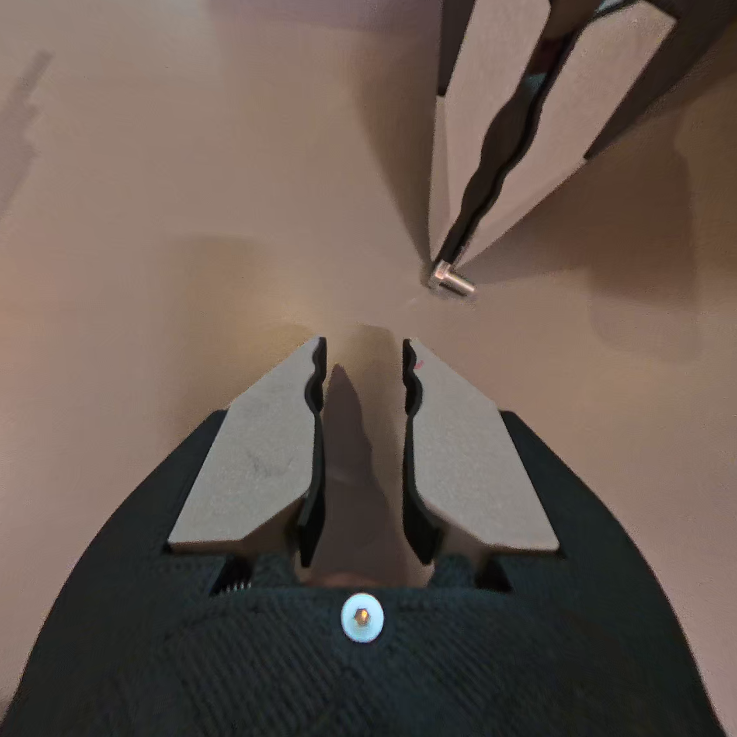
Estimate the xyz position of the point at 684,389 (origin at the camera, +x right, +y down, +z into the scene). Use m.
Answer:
(0.147, 0.010, 0.164)

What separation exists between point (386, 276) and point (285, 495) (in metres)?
0.135

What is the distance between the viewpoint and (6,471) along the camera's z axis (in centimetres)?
16.1

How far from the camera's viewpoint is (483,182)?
0.196 meters

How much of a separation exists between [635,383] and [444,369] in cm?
11.5

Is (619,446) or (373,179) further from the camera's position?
(373,179)

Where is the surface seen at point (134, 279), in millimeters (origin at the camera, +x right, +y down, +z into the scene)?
(-123, -46, 184)

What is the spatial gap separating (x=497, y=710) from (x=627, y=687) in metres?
0.017

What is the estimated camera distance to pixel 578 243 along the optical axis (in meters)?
0.184

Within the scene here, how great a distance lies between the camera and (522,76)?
0.127m

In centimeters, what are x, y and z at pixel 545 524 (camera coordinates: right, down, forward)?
(3.3, 3.0, 6.6)

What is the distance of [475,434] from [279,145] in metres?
0.200

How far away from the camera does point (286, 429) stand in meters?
0.088

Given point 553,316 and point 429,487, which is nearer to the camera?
point 429,487

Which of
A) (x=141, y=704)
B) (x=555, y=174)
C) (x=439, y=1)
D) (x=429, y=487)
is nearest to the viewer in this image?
(x=141, y=704)

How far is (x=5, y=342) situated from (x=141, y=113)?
0.494 feet

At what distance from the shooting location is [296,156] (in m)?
0.201

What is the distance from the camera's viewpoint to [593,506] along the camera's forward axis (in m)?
0.069

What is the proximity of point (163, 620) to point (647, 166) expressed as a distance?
27.4 cm

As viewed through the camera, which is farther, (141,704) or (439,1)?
(439,1)

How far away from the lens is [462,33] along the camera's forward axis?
12.3 cm

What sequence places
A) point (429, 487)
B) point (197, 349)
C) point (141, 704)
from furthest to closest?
point (197, 349) → point (429, 487) → point (141, 704)

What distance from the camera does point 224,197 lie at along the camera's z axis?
19.5 cm
